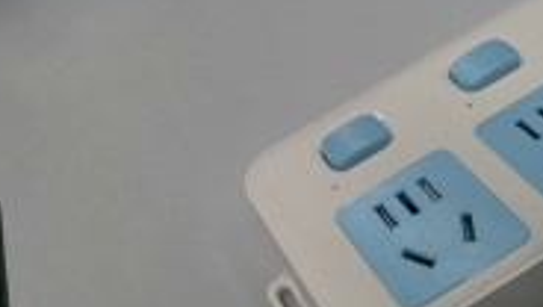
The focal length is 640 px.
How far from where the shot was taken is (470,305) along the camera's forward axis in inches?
5.49

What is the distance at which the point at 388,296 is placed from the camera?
14.6 centimetres

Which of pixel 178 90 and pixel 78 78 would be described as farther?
pixel 78 78

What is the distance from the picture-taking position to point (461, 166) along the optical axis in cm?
16.1

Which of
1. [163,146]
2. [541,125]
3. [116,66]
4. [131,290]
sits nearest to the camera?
[541,125]

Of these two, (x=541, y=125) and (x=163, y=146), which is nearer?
(x=541, y=125)

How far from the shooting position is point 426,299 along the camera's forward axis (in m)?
0.142

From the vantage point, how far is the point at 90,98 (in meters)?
0.271

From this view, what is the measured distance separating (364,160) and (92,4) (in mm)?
201

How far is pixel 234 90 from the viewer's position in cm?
24.8

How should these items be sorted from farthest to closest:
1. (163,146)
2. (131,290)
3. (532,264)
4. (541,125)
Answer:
(163,146)
(131,290)
(541,125)
(532,264)

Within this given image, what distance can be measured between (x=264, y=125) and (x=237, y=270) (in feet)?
0.191

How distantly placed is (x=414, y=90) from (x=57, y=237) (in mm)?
133

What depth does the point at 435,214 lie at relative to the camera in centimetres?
15.5

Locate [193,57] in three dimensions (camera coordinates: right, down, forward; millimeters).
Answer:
(-33, -40, 268)

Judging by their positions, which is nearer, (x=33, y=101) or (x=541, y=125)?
(x=541, y=125)

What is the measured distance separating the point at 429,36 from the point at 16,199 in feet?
0.548

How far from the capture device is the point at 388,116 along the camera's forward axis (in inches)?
7.06

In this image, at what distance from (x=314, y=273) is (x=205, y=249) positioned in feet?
0.191

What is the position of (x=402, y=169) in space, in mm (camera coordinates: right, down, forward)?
(33, 4, 165)

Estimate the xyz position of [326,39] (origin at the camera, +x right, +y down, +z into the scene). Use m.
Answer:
(0.021, -0.044, 0.250)

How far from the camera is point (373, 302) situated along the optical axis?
0.478ft
